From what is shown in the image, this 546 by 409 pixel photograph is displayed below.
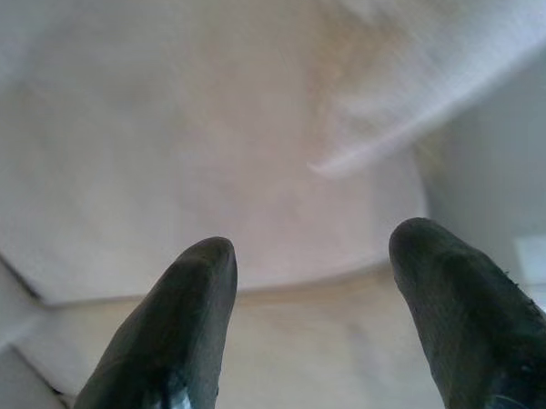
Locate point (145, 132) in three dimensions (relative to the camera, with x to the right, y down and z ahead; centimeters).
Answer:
(-10.1, -5.7, 29.3)

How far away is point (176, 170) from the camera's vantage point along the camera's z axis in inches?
11.76

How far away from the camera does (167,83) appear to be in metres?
0.256

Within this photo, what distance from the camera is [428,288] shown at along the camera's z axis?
7.8cm

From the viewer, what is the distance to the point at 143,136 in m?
0.296

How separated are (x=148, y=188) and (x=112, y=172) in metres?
0.043

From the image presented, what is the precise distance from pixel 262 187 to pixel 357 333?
15.3 centimetres

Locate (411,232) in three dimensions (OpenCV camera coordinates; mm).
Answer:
(36, 7, 94)

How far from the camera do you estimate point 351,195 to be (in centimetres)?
24.2

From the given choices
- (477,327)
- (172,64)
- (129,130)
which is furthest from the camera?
(129,130)

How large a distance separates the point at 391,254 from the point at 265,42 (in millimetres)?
155

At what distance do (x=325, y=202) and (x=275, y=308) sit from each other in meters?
0.145

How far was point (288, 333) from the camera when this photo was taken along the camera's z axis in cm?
35.3

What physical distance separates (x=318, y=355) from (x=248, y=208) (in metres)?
0.165

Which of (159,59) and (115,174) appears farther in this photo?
(115,174)

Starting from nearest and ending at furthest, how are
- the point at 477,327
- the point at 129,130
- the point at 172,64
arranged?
the point at 477,327 < the point at 172,64 < the point at 129,130

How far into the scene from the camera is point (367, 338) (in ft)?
1.019

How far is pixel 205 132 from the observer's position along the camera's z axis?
0.864 ft

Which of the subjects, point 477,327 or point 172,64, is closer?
point 477,327

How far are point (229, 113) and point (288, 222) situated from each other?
0.089 m

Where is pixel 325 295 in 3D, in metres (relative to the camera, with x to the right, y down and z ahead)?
(0.044, 0.077, 0.307)

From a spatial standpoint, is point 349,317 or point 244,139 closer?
point 244,139

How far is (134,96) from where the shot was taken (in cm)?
27.7
